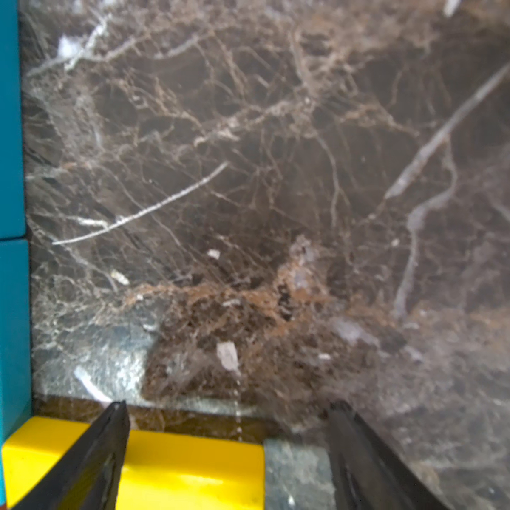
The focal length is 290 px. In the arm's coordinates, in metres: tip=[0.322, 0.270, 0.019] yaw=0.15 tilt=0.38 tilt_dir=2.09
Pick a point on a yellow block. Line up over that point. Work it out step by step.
Yellow block: at (174, 468)
Going straight down, the gripper lands at: (230, 407)
Offset right in the picture ≈ -0.016 m
Offset up in the picture ≈ -0.011 m
Picture right, in the arm's axes = (cos(yaw), sin(yaw)) = (cos(0.15), sin(0.15)) = (0.989, 0.149)
Picture up, in the arm's axes = (-sin(yaw), cos(yaw)) = (-0.149, 0.989)
Move = offset right × picture right + offset up × picture up = -0.016 × (0.989, 0.149) + (-0.011) × (-0.149, 0.989) = (-0.014, -0.013) m
Target = tip + move = (0.322, 0.270) + (-0.014, -0.013) = (0.308, 0.257) m
Length of the move = √((-0.014)² + (-0.013)²) = 0.019 m
Lined up before the move (within 0.02 m)? 0.019 < 0.02, so yes
